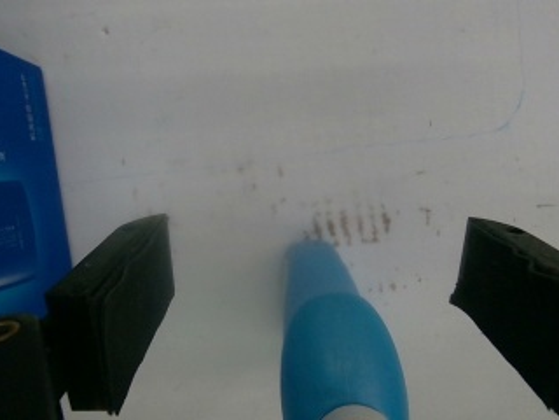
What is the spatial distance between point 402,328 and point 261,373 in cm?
12.6

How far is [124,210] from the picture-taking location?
306 millimetres

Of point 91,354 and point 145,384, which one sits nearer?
point 91,354

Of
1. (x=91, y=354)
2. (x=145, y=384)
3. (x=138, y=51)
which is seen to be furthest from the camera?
(x=145, y=384)

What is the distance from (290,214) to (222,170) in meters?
0.065

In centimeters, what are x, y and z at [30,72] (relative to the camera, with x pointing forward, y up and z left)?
(28.0, 10.3, 18.6)

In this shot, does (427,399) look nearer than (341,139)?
No

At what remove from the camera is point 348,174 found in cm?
30.6

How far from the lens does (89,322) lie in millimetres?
65

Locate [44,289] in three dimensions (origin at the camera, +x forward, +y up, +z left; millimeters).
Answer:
(270, -57, 170)

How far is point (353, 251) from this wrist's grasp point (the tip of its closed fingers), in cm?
20.7

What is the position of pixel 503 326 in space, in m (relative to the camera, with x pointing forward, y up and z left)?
(0.084, -0.026, -0.050)

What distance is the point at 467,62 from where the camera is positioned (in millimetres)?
299

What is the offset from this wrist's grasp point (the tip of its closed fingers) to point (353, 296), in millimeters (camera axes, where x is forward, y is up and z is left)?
(60, -32, -25)

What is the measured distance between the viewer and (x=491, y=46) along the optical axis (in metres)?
0.298

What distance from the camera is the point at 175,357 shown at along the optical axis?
319 mm

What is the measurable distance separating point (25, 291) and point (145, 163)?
0.123 metres

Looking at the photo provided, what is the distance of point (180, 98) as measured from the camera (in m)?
0.299

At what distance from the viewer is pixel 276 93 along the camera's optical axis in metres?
0.299

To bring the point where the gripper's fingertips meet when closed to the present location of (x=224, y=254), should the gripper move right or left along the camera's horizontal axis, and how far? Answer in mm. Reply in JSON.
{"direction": "left", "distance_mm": 54}

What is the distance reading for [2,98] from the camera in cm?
24.7

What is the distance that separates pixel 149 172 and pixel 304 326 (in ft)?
0.650

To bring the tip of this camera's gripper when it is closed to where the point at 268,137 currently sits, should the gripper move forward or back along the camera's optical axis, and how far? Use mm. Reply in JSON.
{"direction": "forward", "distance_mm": 189}

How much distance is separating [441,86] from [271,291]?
0.700 ft

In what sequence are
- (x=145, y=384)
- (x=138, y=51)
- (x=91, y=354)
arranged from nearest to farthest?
(x=91, y=354)
(x=138, y=51)
(x=145, y=384)

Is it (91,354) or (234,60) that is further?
(234,60)

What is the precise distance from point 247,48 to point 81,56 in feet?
0.429
